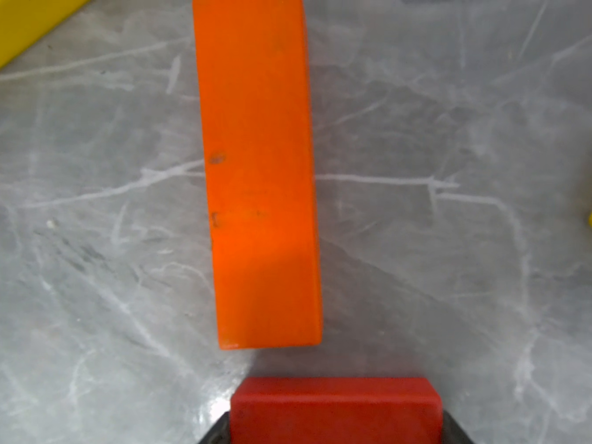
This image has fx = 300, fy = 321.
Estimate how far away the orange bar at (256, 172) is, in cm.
8.1
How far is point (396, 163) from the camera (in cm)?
9.3
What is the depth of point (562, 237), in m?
0.093
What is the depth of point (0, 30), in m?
0.085
